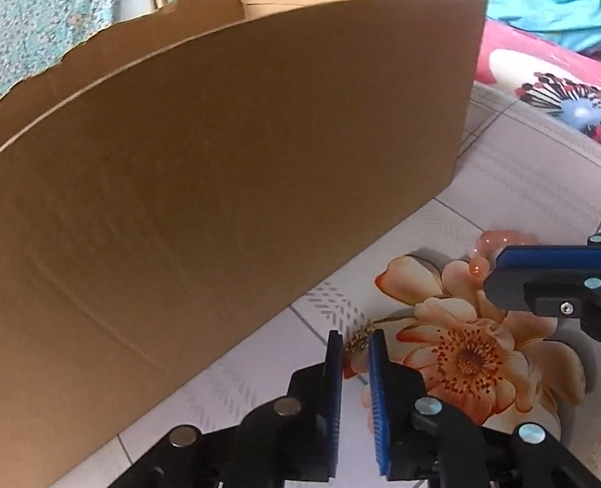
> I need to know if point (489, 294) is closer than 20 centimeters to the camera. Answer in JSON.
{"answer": true}
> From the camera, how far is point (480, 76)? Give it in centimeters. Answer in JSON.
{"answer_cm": 26}
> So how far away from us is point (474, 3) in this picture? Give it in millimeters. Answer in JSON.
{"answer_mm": 90}
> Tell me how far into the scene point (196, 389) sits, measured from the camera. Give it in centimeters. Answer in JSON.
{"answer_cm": 12}
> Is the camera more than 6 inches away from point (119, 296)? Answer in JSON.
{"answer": false}
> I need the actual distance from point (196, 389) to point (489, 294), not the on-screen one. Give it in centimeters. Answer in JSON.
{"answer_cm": 13}
